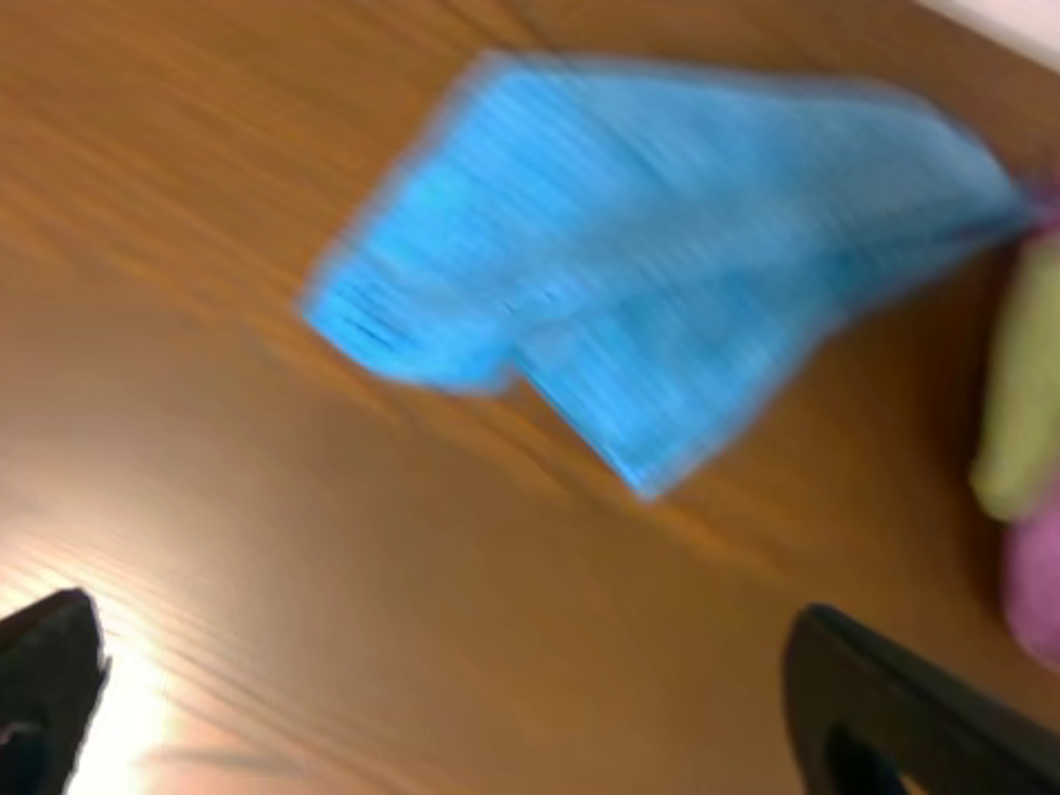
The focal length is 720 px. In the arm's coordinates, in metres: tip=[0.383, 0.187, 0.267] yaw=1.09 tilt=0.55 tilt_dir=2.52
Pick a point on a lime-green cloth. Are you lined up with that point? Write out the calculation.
Lime-green cloth: pixel (1058, 323)
Where the gripper would land: (394, 524)
Offset right in the picture ≈ 0.331 m
Offset up in the picture ≈ 0.103 m
Picture right, in the arm's axes = (cos(yaw), sin(yaw)) = (cos(1.09), sin(1.09)) = (0.462, 0.887)
Picture up, in the arm's axes = (-sin(yaw), cos(yaw)) = (-0.887, 0.462)
Move = offset right × picture right + offset up × picture up = 0.331 × (0.462, 0.887) + 0.103 × (-0.887, 0.462) = (0.062, 0.341) m
New position = tip + move = (0.383, 0.187) + (0.062, 0.341) = (0.445, 0.528) m
Distance to move = √(0.062² + 0.341²) = 0.347 m
Lined up (within 0.02 m)? 0.347 ≥ 0.02, so no
